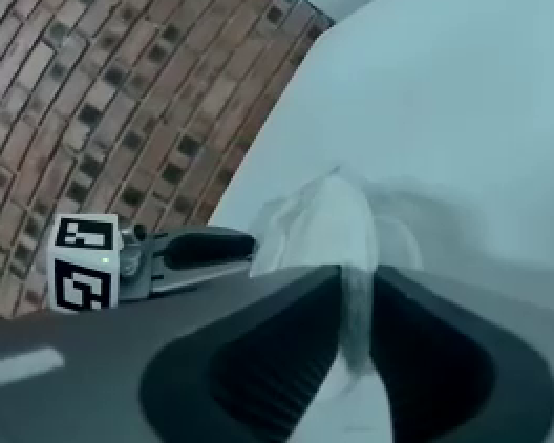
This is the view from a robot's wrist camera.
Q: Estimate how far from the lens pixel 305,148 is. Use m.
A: 0.444 m
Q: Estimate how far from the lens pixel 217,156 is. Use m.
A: 0.839 m
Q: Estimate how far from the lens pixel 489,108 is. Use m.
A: 0.166 m
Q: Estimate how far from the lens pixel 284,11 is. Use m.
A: 0.753 m
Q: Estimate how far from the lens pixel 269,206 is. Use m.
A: 0.468 m
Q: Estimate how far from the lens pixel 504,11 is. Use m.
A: 0.171 m
